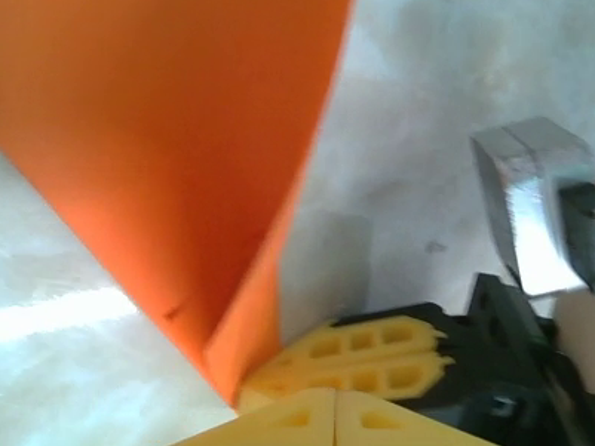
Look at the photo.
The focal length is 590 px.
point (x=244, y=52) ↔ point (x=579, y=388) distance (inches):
4.8
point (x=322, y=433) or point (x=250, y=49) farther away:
point (x=250, y=49)
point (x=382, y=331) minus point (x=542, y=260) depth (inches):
1.9
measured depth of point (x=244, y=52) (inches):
5.5
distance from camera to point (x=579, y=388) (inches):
5.9
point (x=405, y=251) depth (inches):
8.9
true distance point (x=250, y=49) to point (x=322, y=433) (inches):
3.8
